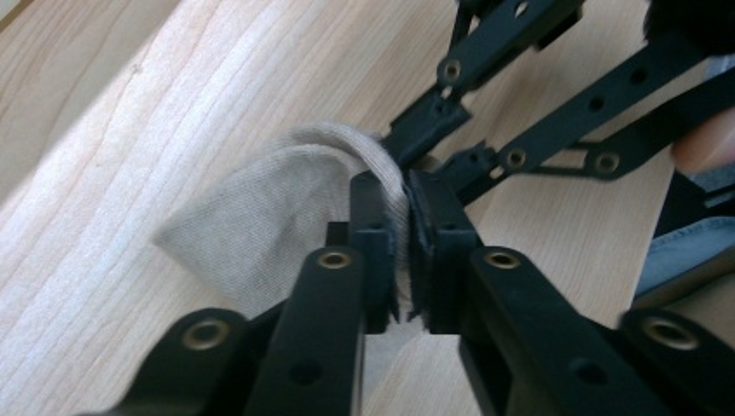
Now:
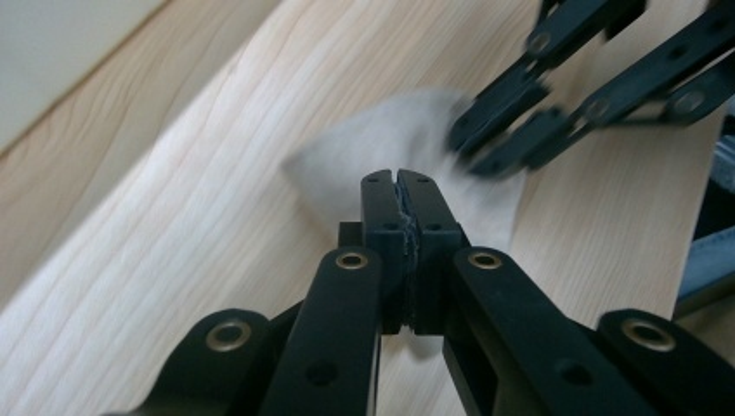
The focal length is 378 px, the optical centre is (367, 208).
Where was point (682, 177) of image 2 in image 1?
[644, 185]
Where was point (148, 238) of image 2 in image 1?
[32, 282]
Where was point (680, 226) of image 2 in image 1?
[639, 239]
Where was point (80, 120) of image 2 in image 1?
out of view
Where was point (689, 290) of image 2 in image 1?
[647, 287]
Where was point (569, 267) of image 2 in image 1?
hidden
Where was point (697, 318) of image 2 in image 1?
hidden
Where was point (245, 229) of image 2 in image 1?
[152, 265]
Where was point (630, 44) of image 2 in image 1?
[599, 33]
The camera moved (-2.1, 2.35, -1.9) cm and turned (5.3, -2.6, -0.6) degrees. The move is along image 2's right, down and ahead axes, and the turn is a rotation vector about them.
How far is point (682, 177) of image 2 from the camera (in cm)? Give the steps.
Same point in image 1: (644, 185)
Lens distortion: small
Corrected for the turn = (644, 185) rotated by (-5.3, 2.6, 0.6) degrees = (671, 223)
Shift in y = 223 - 177 = 46 px
Pixels from centre = 223 - 208 = 15 px
Depth = (focal length * move down - pixels from centre * move ahead) / shift = (378 * 2.35 - 15 * (-1.9)) / 46 = (888.3 - (-28.5)) / 46 = 916.8 / 46 = 19.9 cm
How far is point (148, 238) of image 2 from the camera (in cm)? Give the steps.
Same point in image 1: (32, 282)
Lens distortion: small
Corrected for the turn = (32, 282) rotated by (-5.3, 2.6, 0.6) degrees = (54, 312)
Shift in x = 54 - 148 = -94 px
Pixels from centre = 54 - 367 = -313 px
Depth = (focal length * move right - pixels from centre * move ahead) / shift = (378 * (-2.1) - (-313) * (-1.9)) / (-94) = (-793.8 - 594.7) / (-94) = -1388.5 / (-94) = 14.8 cm
